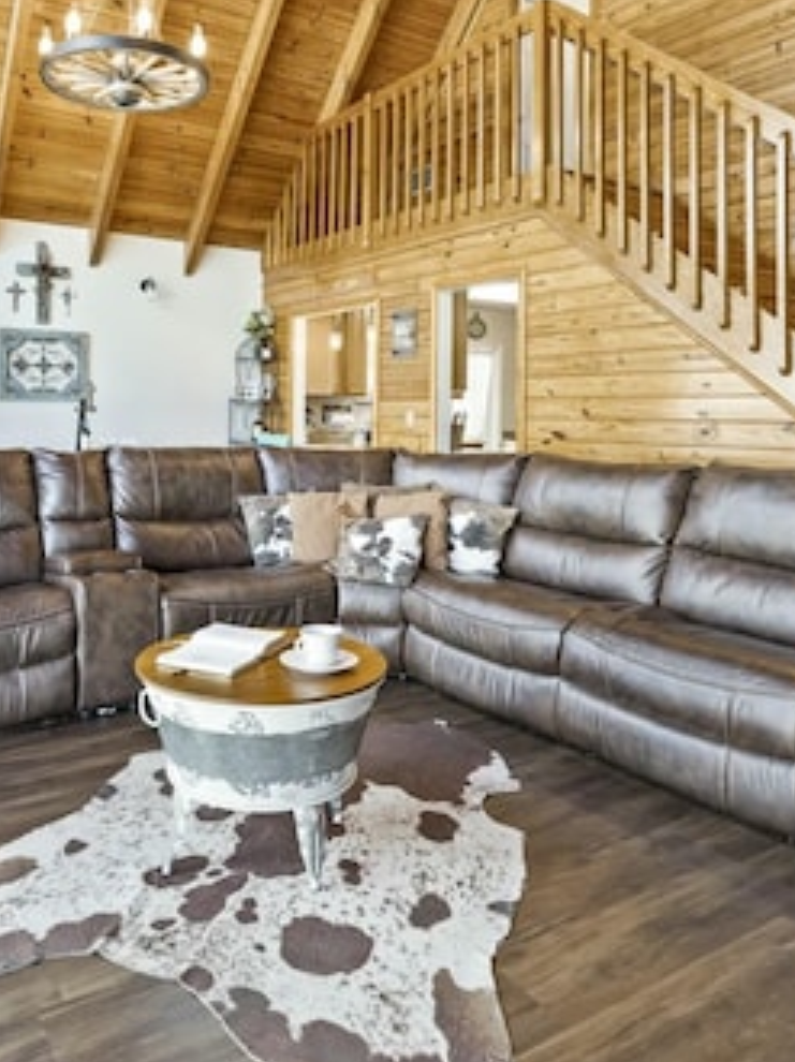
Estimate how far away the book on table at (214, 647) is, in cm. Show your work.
Edge pixels: (157, 664), (285, 634)
Physical size ≈ 38.2 cm
Size in the image = √((285 - 157)² + (664 - 634)²) = 131 px
Focal length ≈ 870 px
Distance = focal length · physical size / size in the image = 870 · 38.2 / 131 = 253.7 cm
